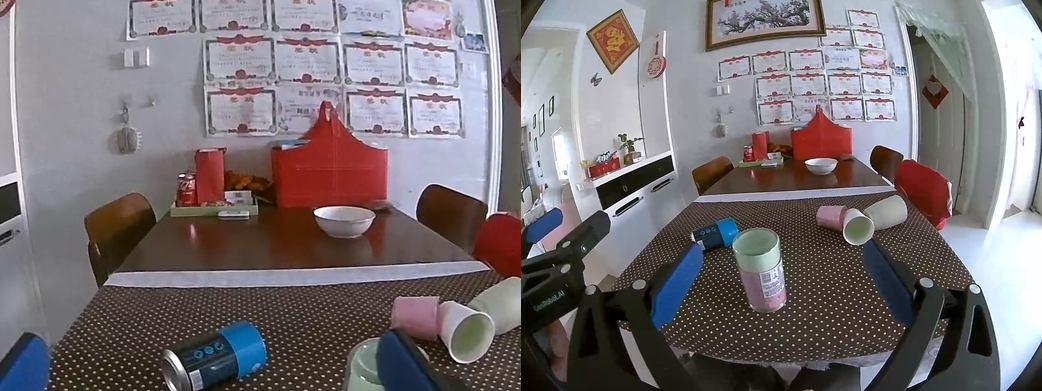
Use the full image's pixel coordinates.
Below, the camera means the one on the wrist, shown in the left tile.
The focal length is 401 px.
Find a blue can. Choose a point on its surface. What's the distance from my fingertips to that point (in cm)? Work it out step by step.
Where the fingertips would meet: pixel (209, 325), depth ~ 13.1 cm
Blue can: pixel (214, 359), depth ~ 43.7 cm
Forward = object depth - fingertip depth = 43.7 - 13.1 = 30.6 cm
Right of the fingertips ~ 0.6 cm
Down from the fingertips ~ 12.2 cm
Straight-line distance = sqrt(forward**2 + right**2 + down**2) = sqrt(30.6**2 + 0.6**2 + 12.2**2) = 32.9 cm
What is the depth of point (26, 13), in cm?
148.4
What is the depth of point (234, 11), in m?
1.441
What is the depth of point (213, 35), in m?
1.471
